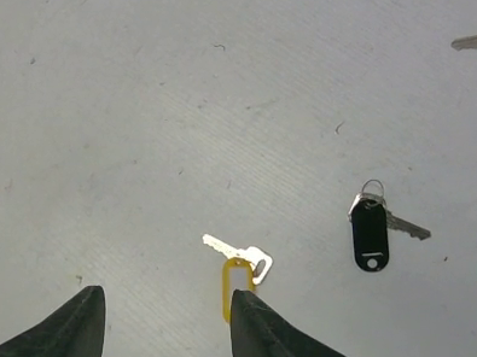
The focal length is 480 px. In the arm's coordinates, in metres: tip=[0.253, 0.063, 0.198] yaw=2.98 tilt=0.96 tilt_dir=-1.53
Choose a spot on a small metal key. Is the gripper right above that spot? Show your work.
Small metal key: pixel (252, 255)
Where the gripper would land: (245, 284)
Error right in the image ≈ 0.006 m
Error up in the image ≈ 0.021 m
Image right, in the arm's axes = (cos(yaw), sin(yaw)) = (cos(2.98), sin(2.98)) = (-0.987, 0.161)
Image up, in the arm's axes = (-sin(yaw), cos(yaw)) = (-0.161, -0.987)
Move = error right × image right + error up × image up = 0.006 × (-0.987, 0.161) + 0.021 × (-0.161, -0.987) = (-0.009, -0.020) m
New position = tip + move = (0.253, 0.063) + (-0.009, -0.020) = (0.244, 0.043) m
Distance to move = √((-0.009)² + (-0.020)²) = 0.022 m
Lined up (within 0.02 m)? 0.022 ≥ 0.02, so no
